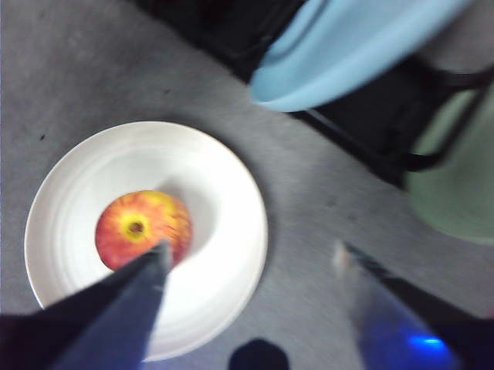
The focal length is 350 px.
distance, fingertips to the apple = 0.140 m
